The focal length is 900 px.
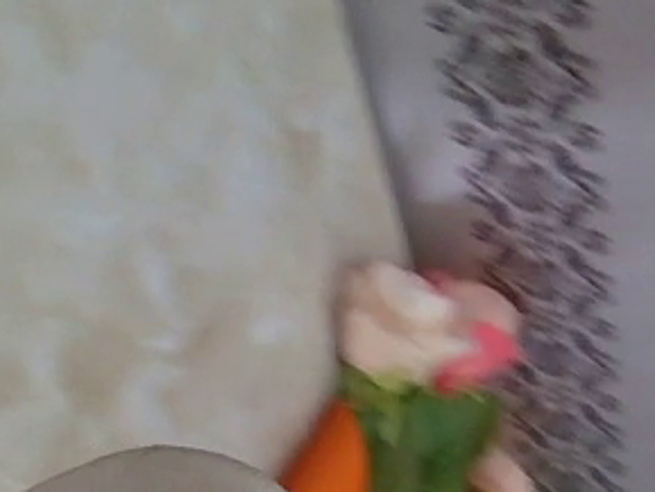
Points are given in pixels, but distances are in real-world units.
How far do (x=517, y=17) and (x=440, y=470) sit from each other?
0.228m

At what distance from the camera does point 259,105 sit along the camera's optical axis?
0.371 meters

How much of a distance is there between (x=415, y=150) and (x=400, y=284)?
8.2 centimetres

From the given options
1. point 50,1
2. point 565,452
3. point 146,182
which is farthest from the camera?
point 565,452

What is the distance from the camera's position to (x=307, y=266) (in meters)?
0.415

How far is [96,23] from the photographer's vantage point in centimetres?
29.4

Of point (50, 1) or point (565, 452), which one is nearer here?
point (50, 1)

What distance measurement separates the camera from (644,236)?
0.435 m

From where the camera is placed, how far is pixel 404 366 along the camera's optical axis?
0.422 meters

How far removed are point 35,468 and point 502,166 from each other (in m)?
0.267

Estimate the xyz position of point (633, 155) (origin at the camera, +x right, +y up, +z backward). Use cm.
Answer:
(13.4, 3.9, -41.0)

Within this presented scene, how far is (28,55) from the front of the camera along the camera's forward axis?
27.2 cm

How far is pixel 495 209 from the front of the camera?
0.466 metres

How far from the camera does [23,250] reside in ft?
0.908

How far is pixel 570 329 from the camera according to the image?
0.495m

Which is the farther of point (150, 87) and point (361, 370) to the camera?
point (361, 370)

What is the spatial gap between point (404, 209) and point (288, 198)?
0.114 m

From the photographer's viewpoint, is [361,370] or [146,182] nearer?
[146,182]

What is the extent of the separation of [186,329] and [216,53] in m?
0.106

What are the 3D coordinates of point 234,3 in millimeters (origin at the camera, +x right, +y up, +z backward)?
(-36, 92, -352)

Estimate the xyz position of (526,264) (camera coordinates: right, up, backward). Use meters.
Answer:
(0.104, -0.011, -0.479)

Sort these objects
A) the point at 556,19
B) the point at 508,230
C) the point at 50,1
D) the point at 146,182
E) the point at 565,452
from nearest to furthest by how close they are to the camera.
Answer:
the point at 50,1, the point at 146,182, the point at 556,19, the point at 508,230, the point at 565,452

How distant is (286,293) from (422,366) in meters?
0.076
